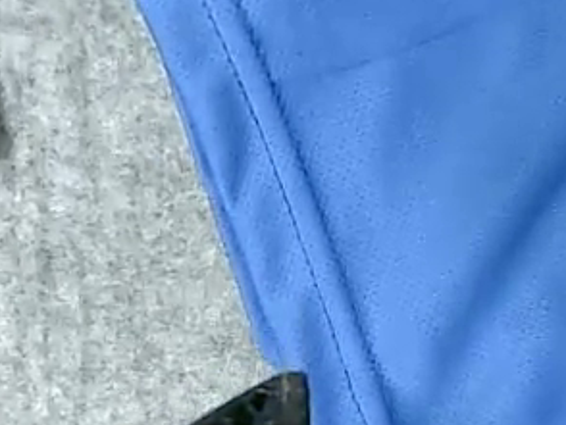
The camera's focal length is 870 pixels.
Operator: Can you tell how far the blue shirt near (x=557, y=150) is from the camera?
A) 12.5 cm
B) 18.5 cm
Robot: B)
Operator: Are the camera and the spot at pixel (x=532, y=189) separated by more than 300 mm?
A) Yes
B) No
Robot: B)
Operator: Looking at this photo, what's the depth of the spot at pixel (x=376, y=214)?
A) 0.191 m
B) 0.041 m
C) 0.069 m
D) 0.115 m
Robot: A)
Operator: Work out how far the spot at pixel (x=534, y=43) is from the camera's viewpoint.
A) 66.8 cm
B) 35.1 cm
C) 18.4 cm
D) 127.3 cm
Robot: C)
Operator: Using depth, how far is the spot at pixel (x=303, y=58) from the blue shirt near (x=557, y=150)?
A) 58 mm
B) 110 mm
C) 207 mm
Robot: A)
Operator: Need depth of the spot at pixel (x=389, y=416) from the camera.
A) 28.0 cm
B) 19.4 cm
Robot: B)
